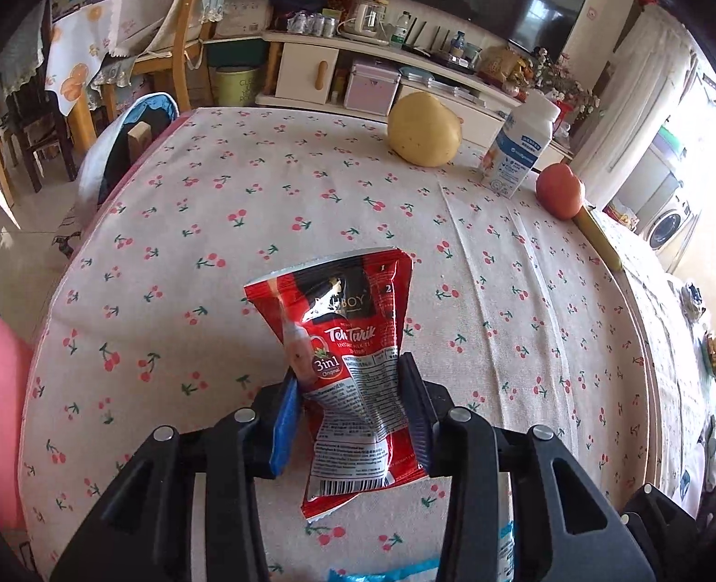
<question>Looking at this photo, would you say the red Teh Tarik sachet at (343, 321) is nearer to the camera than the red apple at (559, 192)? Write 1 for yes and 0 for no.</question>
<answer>1</answer>
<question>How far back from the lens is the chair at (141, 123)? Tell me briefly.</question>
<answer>The depth is 24.9 cm.</answer>
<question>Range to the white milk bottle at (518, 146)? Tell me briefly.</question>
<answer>It's about 24.2 cm away.</answer>
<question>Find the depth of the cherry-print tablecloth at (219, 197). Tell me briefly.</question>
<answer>It's roughly 18.8 cm from the lens.</answer>
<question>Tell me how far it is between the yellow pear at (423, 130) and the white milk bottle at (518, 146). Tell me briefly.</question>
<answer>About 11.1 cm.</answer>
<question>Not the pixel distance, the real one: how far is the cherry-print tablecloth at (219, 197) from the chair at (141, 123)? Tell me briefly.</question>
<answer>Around 25.6 cm.</answer>
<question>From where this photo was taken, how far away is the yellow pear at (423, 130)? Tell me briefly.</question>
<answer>Its depth is about 23.6 cm.</answer>
